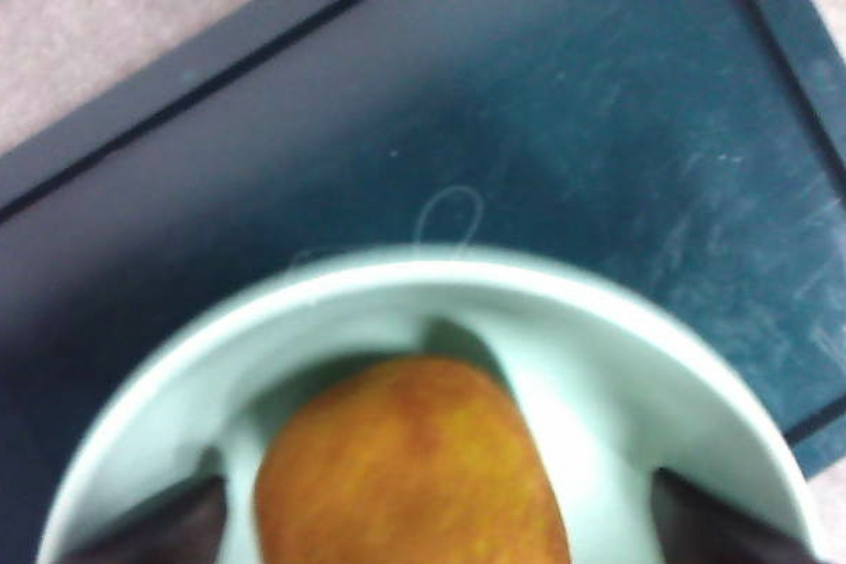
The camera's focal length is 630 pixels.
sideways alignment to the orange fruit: 6 mm to the left
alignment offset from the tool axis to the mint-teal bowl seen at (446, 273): 0 mm to the left and 39 mm up
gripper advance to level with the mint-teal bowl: 15 mm
